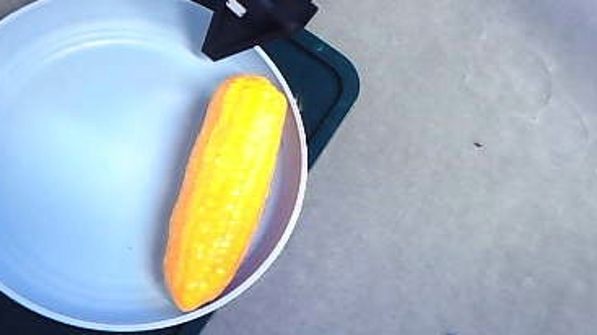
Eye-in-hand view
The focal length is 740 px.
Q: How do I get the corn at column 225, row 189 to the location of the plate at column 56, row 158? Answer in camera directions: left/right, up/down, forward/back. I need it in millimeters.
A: left: 100 millimetres, up: 18 millimetres, forward: 30 millimetres
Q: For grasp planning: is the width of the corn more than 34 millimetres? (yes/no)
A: yes
